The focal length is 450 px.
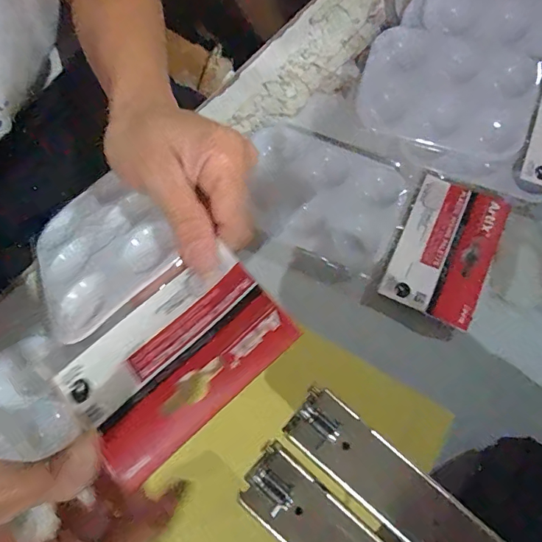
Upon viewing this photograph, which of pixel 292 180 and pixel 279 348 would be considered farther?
pixel 292 180

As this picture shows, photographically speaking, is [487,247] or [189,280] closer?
[189,280]

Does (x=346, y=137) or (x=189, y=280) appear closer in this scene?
(x=189, y=280)

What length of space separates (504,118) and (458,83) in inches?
1.70

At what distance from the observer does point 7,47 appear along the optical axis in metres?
0.261

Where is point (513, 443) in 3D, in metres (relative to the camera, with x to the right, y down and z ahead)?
(0.146, 0.104, 0.270)

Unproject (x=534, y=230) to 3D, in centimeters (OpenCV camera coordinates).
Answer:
(19.3, -3.0, 33.0)

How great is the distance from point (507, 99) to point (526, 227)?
94 millimetres

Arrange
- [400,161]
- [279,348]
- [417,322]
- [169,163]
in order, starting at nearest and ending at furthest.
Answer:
[279,348]
[169,163]
[417,322]
[400,161]

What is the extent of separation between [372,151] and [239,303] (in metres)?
0.204

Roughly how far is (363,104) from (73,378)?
0.280 meters

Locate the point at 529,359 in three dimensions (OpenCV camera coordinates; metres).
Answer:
(0.173, 0.059, 0.302)

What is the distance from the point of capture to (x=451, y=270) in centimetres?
31.7

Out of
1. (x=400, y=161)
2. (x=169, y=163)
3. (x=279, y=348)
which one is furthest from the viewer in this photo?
(x=400, y=161)

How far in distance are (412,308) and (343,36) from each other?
0.805ft

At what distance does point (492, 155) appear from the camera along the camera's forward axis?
33.3 cm

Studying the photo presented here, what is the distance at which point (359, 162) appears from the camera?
34.1 cm

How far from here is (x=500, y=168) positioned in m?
0.333

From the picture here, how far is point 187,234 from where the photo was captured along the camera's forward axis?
0.212 metres

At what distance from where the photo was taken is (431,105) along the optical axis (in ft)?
1.119

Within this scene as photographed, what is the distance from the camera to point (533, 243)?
32.7 cm

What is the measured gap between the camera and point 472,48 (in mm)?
340

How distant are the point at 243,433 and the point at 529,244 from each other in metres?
0.242
